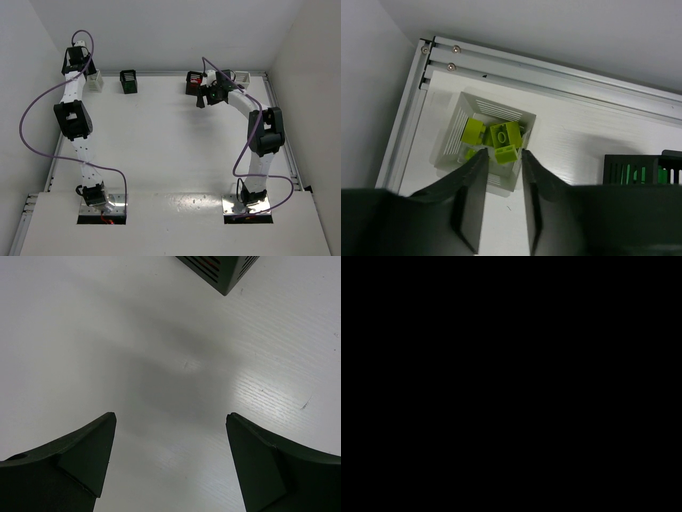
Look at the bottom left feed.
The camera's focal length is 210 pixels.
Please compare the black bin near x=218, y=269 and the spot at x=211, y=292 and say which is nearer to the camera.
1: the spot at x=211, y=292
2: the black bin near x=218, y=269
2: the black bin near x=218, y=269

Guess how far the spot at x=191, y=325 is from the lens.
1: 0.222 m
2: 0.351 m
1: 0.222 m

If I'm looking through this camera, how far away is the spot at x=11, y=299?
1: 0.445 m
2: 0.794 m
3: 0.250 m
3: 0.250 m

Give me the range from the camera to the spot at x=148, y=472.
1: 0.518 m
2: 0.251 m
2: 0.251 m

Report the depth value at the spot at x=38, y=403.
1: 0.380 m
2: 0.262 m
2: 0.262 m

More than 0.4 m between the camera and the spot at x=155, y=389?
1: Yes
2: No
2: No

